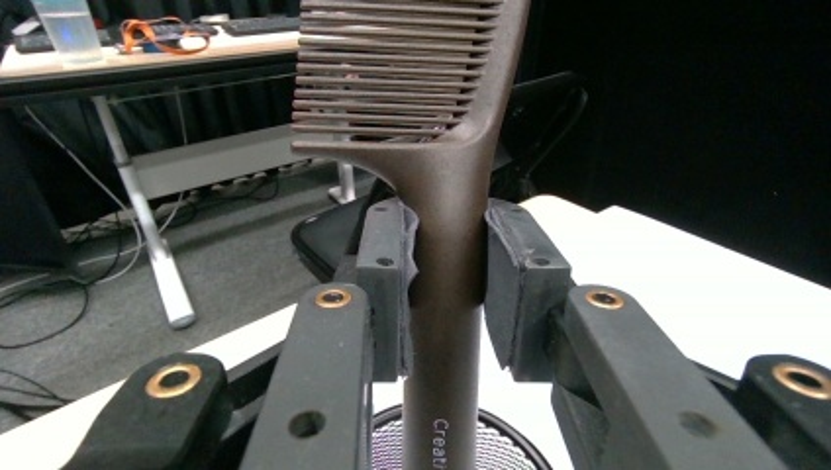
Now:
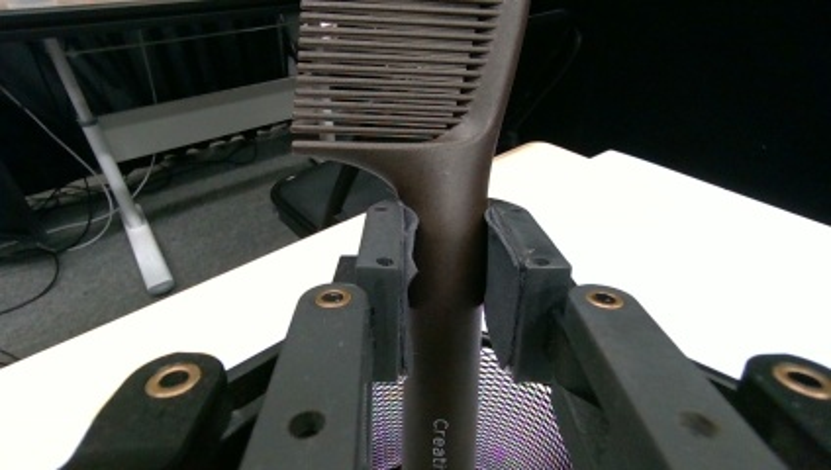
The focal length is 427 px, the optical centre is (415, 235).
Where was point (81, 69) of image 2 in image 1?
[121, 115]
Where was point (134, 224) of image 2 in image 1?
[159, 257]
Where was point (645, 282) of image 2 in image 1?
hidden
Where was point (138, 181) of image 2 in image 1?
[165, 215]
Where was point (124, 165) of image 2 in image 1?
[154, 202]
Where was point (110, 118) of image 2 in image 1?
[144, 158]
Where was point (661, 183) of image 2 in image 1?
[665, 239]
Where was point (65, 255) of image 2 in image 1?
[94, 287]
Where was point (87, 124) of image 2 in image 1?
[122, 165]
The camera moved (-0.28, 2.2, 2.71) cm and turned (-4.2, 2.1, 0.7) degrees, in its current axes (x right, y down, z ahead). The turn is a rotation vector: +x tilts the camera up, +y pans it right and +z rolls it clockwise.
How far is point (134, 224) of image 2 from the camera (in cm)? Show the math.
In image 1: (159, 257)
Lens distortion: small
Without the rotation = (159, 257) rotated by (4.2, -2.1, -0.7) degrees = (138, 229)
Parallax in y = 229 - 224 = 5 px, too small to triangulate
Depth by eye ≈ 137.7 cm
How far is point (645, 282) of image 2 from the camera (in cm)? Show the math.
In image 1: hidden, so can't triangulate
Depth by eye ≈ 31.9 cm
